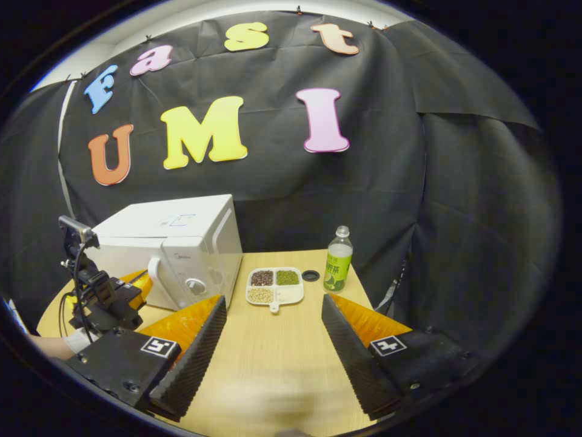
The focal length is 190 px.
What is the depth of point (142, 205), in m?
0.62
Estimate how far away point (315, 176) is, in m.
0.69
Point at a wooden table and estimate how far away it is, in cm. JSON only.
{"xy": [271, 358], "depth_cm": 30.8}
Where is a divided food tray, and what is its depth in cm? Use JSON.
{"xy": [275, 286], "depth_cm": 52.6}
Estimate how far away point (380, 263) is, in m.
0.84
